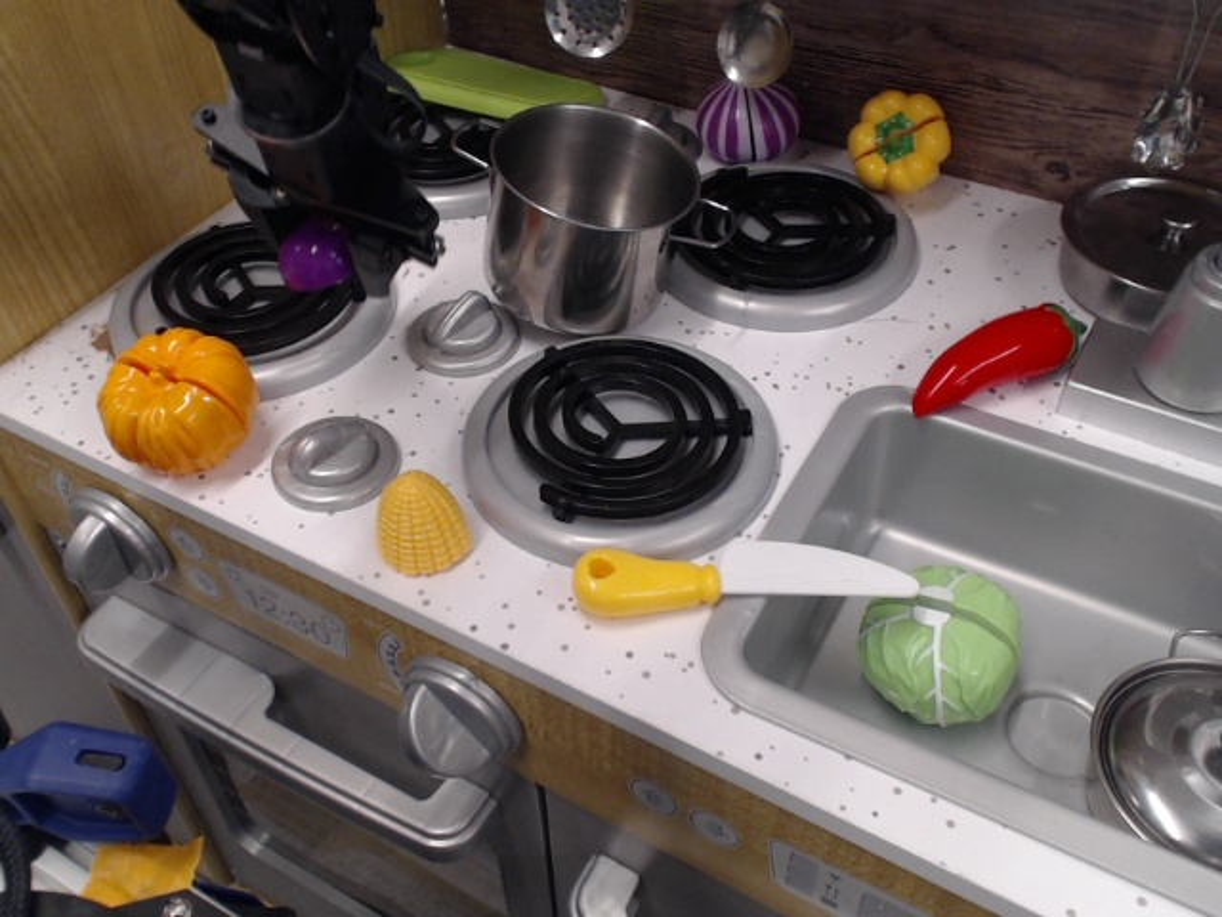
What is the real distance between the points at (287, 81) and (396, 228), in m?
0.085
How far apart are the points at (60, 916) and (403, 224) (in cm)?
25.4
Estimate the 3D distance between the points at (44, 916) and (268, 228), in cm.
28.4
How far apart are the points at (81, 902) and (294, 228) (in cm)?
30.0
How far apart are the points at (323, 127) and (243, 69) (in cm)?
3.0
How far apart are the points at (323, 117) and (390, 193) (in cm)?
4.8
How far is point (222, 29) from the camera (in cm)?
35.6
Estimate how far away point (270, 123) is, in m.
0.385
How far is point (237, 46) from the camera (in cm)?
35.7
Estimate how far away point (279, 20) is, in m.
0.358
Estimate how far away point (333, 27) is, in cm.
36.0
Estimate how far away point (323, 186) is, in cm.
41.9
